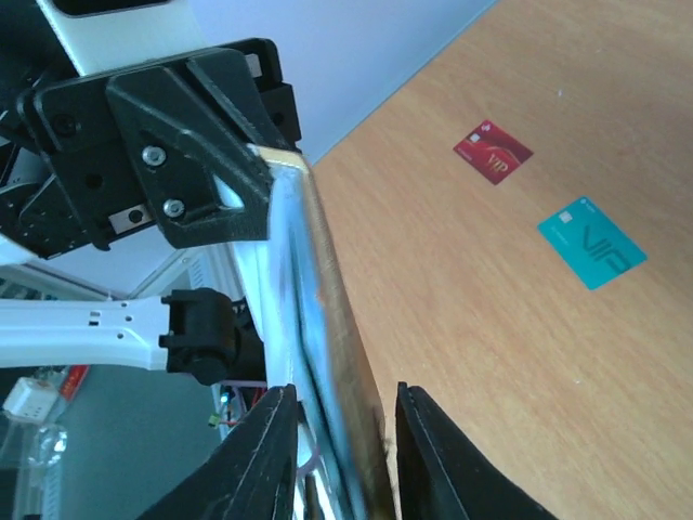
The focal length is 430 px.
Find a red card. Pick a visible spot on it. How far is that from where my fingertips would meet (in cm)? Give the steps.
Where the fingertips would meet: at (346, 407), depth ≈ 9.5 cm
Red card: at (494, 152), depth ≈ 48.7 cm
Forward = object depth − fingertip depth = 48.7 − 9.5 = 39.2 cm
Right of the fingertips ≈ 17.3 cm
Down from the fingertips ≈ -15.4 cm
Straight-line distance = √(forward² + right² + down²) = √(39.2² + 17.3² + (-15.4)²) = 45.5 cm
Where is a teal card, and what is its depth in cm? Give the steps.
Location: (583, 235)
Edges: (564, 209), (619, 274)
Size in pixels = √((619 − 564)² + (274 − 209)²) = 85 px
Physical size ≈ 8.1 cm
Depth = focal length × physical size ÷ size in pixels = 430 × 8.1 ÷ 85 = 41.0 cm
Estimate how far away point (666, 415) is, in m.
0.31
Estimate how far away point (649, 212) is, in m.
0.37
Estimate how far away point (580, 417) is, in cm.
33.6
